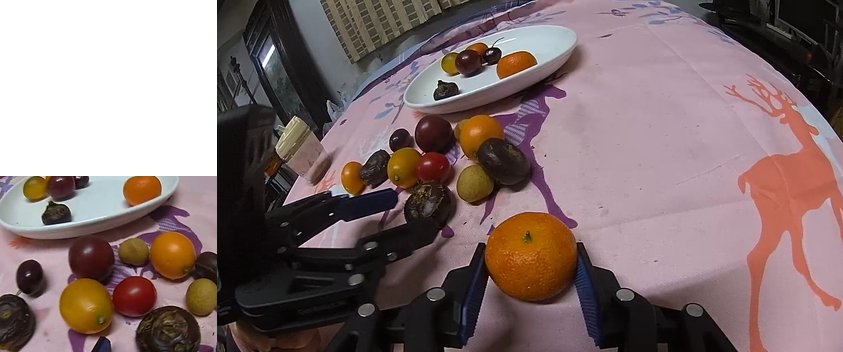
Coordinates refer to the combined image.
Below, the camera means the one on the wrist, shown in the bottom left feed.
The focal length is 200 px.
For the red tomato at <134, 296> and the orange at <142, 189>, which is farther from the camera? orange
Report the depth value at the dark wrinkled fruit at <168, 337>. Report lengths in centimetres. 11.0
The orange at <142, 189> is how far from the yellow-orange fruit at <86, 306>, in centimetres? 15.1
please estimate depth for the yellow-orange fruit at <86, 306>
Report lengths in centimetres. 12.4
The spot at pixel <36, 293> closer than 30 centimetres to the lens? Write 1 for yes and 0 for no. 1
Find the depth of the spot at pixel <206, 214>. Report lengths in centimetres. 22.7
